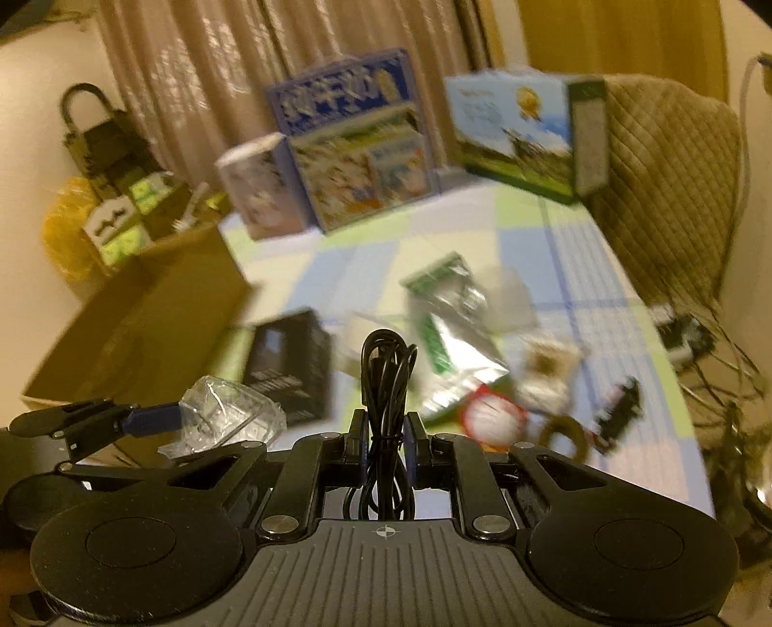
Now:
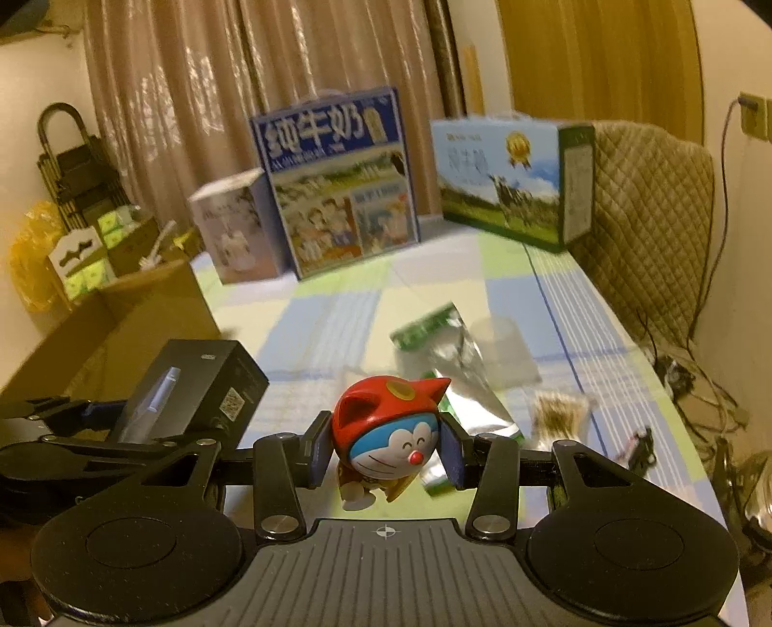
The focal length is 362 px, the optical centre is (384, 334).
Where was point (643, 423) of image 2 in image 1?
[634, 375]
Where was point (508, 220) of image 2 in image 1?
[523, 172]
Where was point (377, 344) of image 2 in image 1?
[391, 290]
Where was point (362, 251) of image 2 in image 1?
[382, 204]
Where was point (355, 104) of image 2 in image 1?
[366, 68]
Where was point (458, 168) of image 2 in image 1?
[474, 123]
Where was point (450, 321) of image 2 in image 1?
[456, 270]
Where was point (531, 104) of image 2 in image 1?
[546, 59]
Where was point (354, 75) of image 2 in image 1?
[377, 32]
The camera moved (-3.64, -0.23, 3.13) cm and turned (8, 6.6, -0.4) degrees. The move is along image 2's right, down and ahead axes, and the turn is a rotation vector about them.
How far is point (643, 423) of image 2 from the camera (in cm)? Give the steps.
In image 1: (634, 375)
Lens distortion: too large to triangulate
Estimated depth: about 25.5 cm
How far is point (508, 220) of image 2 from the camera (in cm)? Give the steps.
In image 1: (523, 172)
Lens distortion: too large to triangulate
Estimated depth: about 56.3 cm
